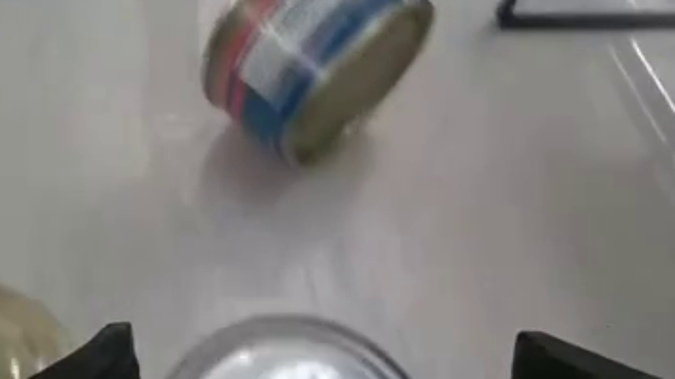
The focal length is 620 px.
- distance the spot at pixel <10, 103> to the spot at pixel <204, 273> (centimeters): 11.5
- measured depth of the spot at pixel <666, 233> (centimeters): 29.0
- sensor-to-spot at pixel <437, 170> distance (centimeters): 28.3
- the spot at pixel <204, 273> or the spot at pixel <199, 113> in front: spot at pixel <204, 273>
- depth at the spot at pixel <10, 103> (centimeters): 25.3
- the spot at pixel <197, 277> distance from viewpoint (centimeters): 22.7
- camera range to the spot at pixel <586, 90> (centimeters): 33.5
